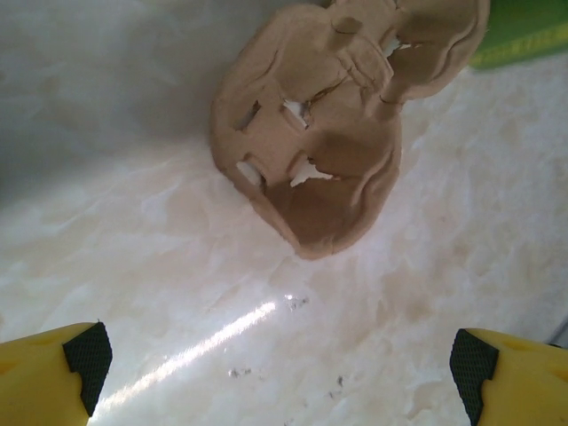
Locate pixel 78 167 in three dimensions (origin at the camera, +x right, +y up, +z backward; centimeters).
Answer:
(-8.8, 2.1, -15.3)

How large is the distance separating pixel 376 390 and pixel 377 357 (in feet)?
0.084

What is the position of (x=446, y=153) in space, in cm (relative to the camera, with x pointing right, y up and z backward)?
(13.8, 5.1, -28.3)

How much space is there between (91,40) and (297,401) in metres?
0.229

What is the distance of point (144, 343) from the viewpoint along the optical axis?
0.173m

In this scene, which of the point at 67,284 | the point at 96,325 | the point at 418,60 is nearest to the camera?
the point at 96,325

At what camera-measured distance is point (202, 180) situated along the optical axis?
0.182m

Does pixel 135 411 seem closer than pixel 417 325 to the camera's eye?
Yes

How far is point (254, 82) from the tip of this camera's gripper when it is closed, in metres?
0.102

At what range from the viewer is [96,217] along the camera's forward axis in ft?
0.519

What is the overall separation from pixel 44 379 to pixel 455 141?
1.007 feet

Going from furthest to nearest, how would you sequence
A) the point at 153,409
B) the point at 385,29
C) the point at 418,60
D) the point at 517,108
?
1. the point at 517,108
2. the point at 385,29
3. the point at 418,60
4. the point at 153,409

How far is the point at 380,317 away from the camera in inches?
10.08

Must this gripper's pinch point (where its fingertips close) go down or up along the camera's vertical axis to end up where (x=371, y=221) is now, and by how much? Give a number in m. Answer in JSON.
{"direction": "up", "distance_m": 0.031}

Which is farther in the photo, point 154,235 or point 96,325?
point 154,235

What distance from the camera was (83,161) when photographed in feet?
0.505

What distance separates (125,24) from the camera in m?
0.158

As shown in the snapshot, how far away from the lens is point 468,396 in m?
0.088

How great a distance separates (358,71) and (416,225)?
0.445 ft

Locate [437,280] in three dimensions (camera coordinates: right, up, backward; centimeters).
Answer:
(13.3, -5.3, -28.8)

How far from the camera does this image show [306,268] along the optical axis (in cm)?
22.0

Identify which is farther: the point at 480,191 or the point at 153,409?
the point at 480,191

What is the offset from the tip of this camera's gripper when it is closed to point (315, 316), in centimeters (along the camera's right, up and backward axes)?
(2.3, -3.1, -13.2)

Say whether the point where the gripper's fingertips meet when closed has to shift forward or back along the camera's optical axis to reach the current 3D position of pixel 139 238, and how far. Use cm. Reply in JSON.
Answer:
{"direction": "forward", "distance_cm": 7.4}

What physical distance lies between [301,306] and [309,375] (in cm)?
4.8

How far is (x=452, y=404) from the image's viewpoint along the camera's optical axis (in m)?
0.312

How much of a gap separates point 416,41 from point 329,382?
9.22 inches
